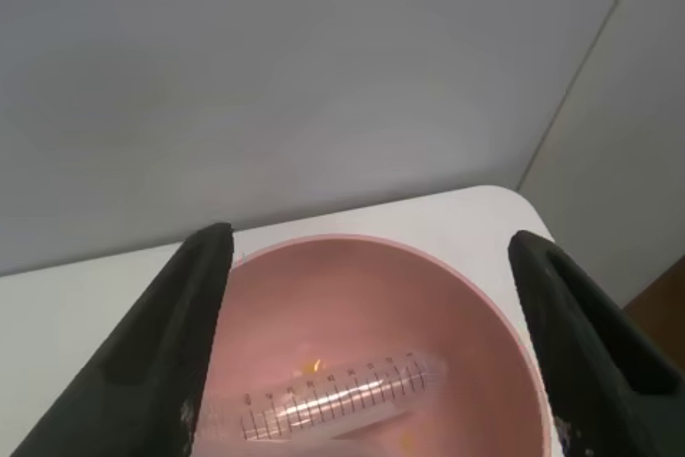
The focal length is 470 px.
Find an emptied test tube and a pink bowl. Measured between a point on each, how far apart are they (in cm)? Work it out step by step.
Emptied test tube: at (339, 400), depth ≈ 21.9 cm
Pink bowl: at (342, 299), depth ≈ 23.1 cm
Gap across the image ≈ 4.7 cm
Depth gap = 23.1 − 21.9 = 1.2 cm
Distance = √(gap across the image² + depth gap²) = √(4.7² + 1.2²) = 4.9 cm
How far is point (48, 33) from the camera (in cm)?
17.7
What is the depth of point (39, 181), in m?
0.23
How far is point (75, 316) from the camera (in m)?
0.27
